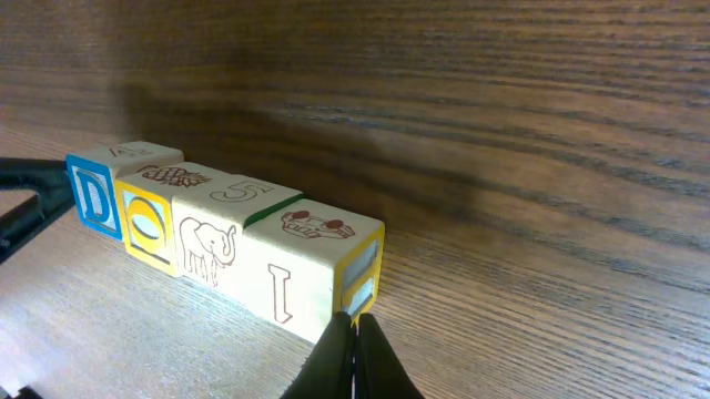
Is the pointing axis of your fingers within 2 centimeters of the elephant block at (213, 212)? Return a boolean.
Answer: false
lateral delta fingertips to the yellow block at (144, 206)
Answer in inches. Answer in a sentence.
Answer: To line the gripper up with the yellow block at (144, 206), it needs to move 2.8 inches left.
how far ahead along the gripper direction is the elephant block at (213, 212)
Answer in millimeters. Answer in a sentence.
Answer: In the gripper's forward direction, the gap from the tips to the elephant block at (213, 212) measures 24 millimeters.
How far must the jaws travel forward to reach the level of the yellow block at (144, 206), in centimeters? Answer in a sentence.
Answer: The gripper's remaining advance to be level with the yellow block at (144, 206) is 3.7 centimeters.
